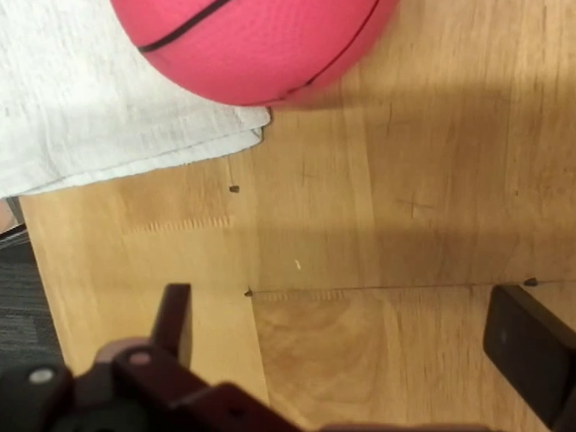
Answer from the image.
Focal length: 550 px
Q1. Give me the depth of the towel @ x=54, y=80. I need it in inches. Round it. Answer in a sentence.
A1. From the viewpoint of this photo, the towel @ x=54, y=80 is 12 inches away.

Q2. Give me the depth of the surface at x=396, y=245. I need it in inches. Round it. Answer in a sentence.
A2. From the viewpoint of this photo, the surface at x=396, y=245 is 12 inches away.

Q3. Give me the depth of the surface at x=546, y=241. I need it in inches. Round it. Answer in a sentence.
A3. From the viewpoint of this photo, the surface at x=546, y=241 is 11 inches away.

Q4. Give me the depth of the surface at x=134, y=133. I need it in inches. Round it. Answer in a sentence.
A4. From the viewpoint of this photo, the surface at x=134, y=133 is 12 inches away.

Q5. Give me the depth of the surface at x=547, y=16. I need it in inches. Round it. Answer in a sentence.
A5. From the viewpoint of this photo, the surface at x=547, y=16 is 10 inches away.

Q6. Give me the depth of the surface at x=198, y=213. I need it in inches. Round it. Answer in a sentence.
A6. From the viewpoint of this photo, the surface at x=198, y=213 is 13 inches away.

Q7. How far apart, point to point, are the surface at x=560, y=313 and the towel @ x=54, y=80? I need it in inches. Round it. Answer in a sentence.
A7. Measured point to point, the surface at x=560, y=313 and the towel @ x=54, y=80 are 12 inches apart.

